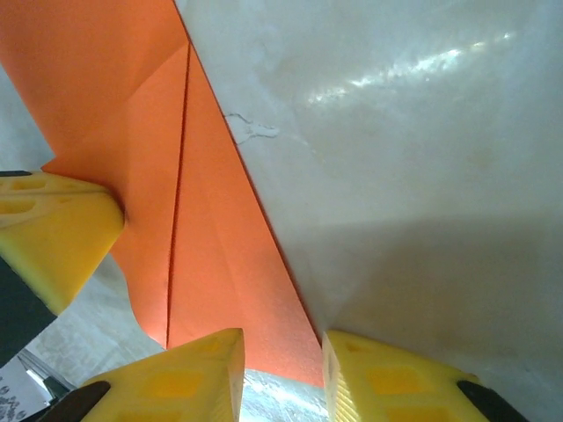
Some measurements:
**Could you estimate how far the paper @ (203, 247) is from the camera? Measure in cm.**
10.9 centimetres

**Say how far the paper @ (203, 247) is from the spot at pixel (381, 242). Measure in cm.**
5.9 centimetres

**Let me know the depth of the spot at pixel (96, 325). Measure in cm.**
22.7 centimetres

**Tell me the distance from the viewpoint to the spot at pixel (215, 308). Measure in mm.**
121 millimetres

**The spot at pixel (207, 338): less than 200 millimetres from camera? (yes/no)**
yes

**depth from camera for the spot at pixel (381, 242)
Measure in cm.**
7.0 centimetres

